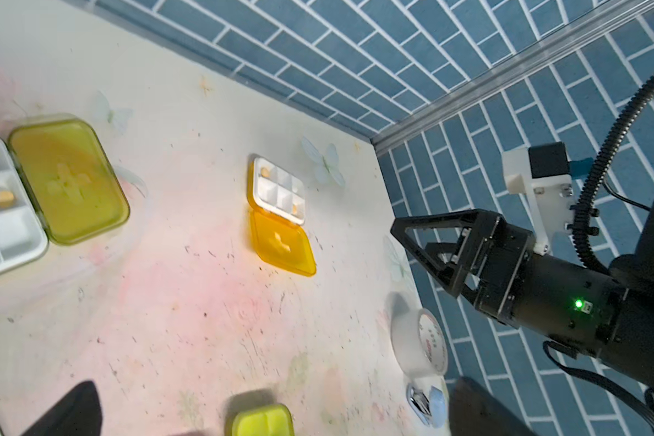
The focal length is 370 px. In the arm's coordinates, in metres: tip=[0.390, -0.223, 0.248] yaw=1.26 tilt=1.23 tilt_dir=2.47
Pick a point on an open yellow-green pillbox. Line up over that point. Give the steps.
Open yellow-green pillbox: at (4, 201)
Where the gripper would land: (9, 424)
Gap right in the picture ~ -0.051 m
Gap up in the picture ~ 0.130 m
Picture right, in the arm's axes = (cos(yaw), sin(yaw)) = (cos(1.26), sin(1.26)) = (0.306, 0.952)
Picture up, in the arm's axes = (-sin(yaw), cos(yaw)) = (-0.952, 0.306)
Move = gap right * picture right + gap up * picture up = -0.051 * (0.306, 0.952) + 0.130 * (-0.952, 0.306) = (-0.139, -0.009) m
Target = tip + move = (0.390, -0.223) + (-0.139, -0.009) = (0.251, -0.232) m
Distance to move = sqrt((-0.139)**2 + (-0.009)**2) = 0.139 m
Lined up before moving (within 0.02 m)? 0.139 >= 0.02, so no
